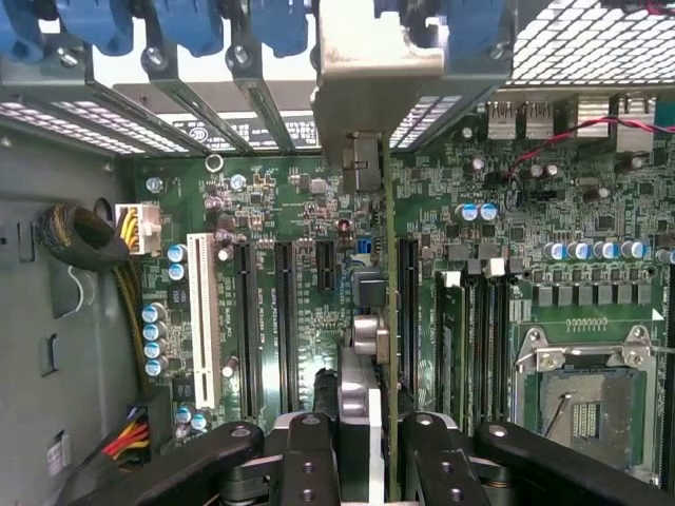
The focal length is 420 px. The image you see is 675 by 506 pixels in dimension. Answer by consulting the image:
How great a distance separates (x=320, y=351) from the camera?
21.5 centimetres

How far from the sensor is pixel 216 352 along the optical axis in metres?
0.208

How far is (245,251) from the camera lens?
0.202 metres

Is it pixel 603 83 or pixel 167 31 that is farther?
pixel 603 83

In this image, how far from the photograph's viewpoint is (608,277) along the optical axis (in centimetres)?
21.4

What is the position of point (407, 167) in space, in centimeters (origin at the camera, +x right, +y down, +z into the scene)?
(3.6, -4.6, 20.9)

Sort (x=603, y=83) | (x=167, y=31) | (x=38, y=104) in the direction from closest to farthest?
1. (x=167, y=31)
2. (x=38, y=104)
3. (x=603, y=83)

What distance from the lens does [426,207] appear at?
8.29 inches

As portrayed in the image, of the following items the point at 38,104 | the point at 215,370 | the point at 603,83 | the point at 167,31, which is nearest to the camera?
the point at 167,31

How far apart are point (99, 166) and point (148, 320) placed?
76 mm

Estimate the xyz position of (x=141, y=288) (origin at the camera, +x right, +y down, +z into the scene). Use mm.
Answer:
(-99, 16, 211)

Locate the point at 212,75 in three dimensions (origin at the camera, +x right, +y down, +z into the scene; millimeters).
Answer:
(-31, -46, 103)

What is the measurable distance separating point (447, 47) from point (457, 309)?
0.122 meters

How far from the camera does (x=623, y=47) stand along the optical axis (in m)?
0.133

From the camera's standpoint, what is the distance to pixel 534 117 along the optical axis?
0.191 meters

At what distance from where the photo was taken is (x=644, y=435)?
22.1 cm

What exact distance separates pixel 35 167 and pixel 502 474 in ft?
0.576

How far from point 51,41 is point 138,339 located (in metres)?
0.152

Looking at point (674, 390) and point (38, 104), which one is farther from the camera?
point (674, 390)

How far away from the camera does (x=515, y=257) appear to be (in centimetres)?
21.3

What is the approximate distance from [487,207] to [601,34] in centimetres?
9.0

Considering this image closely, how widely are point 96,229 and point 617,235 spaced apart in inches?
9.77

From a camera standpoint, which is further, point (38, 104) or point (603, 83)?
point (603, 83)
